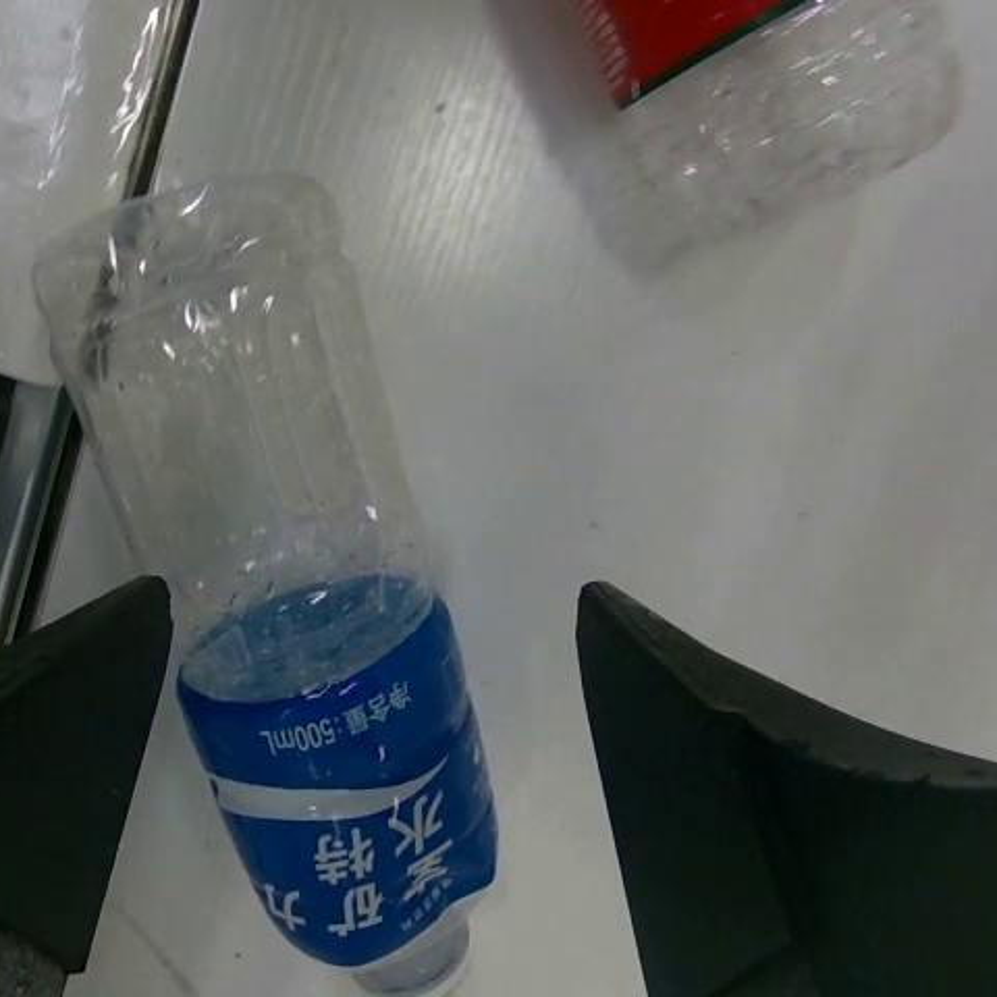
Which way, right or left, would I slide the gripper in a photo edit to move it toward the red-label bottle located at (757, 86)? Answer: right
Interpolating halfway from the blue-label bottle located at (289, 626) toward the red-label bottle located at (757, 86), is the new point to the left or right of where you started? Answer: right
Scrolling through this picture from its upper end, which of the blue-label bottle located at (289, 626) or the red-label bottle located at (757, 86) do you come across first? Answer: the red-label bottle
